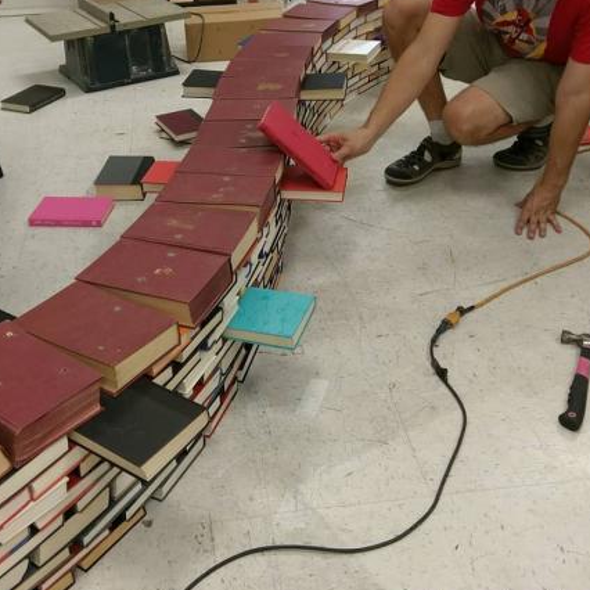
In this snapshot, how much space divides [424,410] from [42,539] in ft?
2.77

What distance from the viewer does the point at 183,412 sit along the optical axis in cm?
133

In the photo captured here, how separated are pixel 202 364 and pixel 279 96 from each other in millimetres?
1030

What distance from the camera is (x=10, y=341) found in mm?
1353

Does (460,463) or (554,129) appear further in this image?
(554,129)

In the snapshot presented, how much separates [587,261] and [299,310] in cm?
98

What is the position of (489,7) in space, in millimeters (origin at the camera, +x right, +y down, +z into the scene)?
(608, -899, 2411)

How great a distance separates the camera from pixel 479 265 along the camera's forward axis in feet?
7.26

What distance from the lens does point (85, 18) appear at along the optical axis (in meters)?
3.52

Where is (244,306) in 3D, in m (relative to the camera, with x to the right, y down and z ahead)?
(-0.11, 0.03, 1.73)

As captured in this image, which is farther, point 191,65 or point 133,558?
point 191,65

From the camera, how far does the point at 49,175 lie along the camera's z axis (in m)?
2.76

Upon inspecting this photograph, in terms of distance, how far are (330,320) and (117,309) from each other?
0.70 metres

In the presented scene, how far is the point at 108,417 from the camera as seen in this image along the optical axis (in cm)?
131

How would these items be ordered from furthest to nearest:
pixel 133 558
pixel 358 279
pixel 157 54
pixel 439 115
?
pixel 157 54, pixel 439 115, pixel 358 279, pixel 133 558

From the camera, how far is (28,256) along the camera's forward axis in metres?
2.29

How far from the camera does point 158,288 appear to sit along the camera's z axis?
1485mm

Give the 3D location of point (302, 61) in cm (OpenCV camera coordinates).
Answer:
(3, -77, 253)

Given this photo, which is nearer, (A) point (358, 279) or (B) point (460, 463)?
(B) point (460, 463)

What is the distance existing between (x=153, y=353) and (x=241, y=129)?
935 mm

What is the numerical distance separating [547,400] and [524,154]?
123cm

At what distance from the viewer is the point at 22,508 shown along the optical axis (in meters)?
1.22

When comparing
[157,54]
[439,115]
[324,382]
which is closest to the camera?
[324,382]
